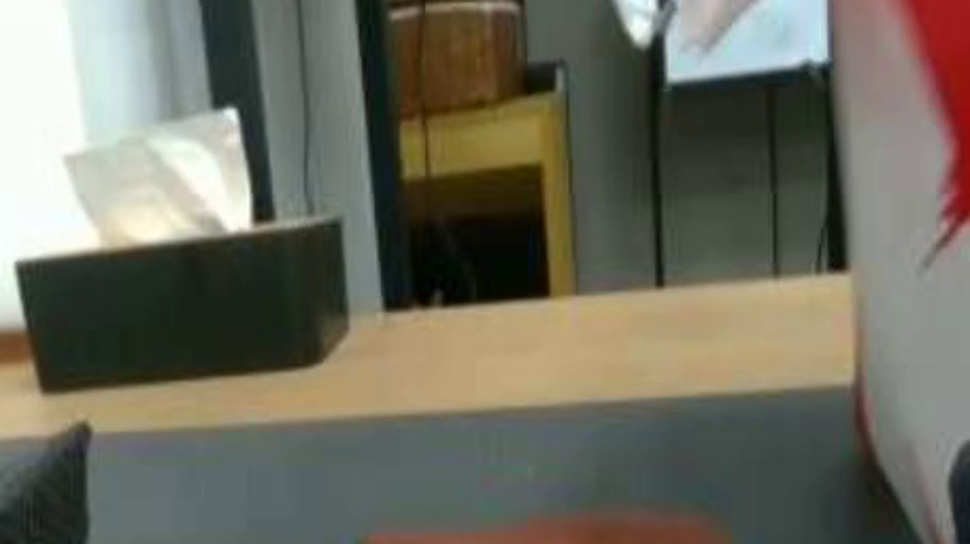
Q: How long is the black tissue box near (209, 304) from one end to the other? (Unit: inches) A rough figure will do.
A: 9 inches
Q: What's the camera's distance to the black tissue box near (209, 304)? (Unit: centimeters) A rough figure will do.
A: 76 centimeters
